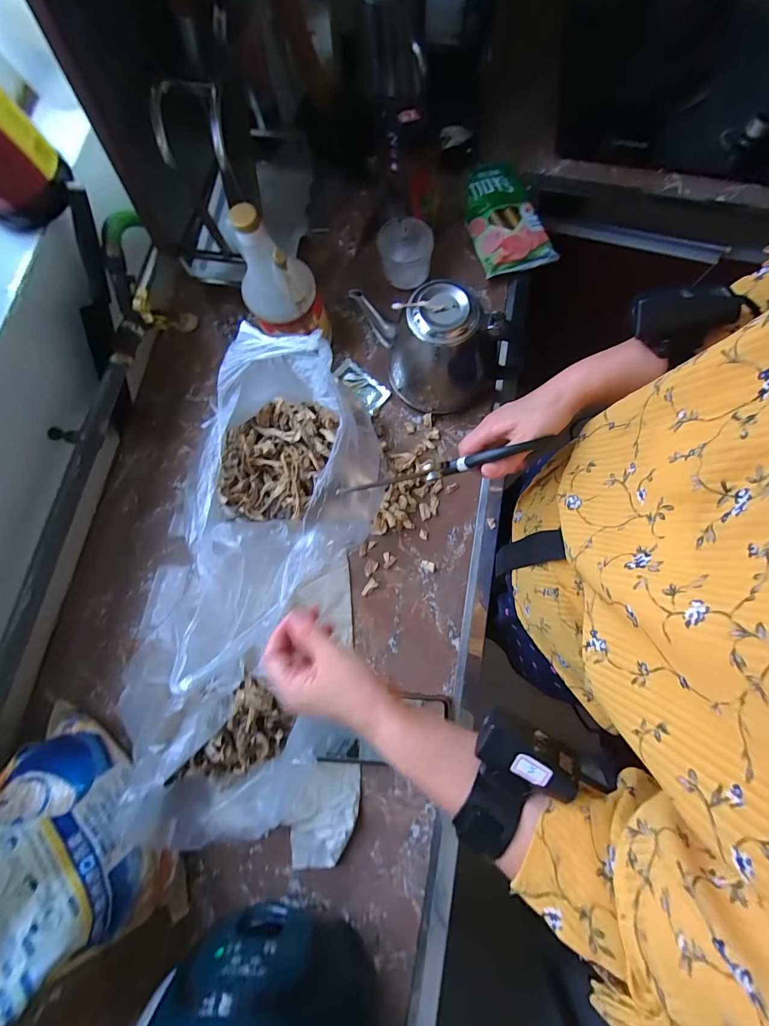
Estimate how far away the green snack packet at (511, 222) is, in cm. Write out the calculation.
Edge pixels: (477, 168), (524, 271)
Actual size ≈ 17.8 cm
Size in the image = sqrt((524 - 477)^2 + (271 - 168)^2) = 113 px
Focal length ≈ 390 px
Depth = focal length * actual size / size in the image = 390 * 17.8 / 113 = 61.4 cm
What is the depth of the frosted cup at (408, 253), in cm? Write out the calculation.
Edge pixels: (404, 217), (404, 291)
Actual size ≈ 11.0 cm
Size in the image = 291 - 217 = 74 px
Depth = focal length * actual size / size in the image = 390 * 11.0 / 74 = 58.0 cm
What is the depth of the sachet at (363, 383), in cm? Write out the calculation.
Edge pixels: (338, 366), (383, 406)
Actual size ≈ 9.0 cm
Size in the image = sqrt((383 - 338)^2 + (406 - 366)^2) = 60 px
Depth = focal length * actual size / size in the image = 390 * 9.0 / 60 = 58.5 cm
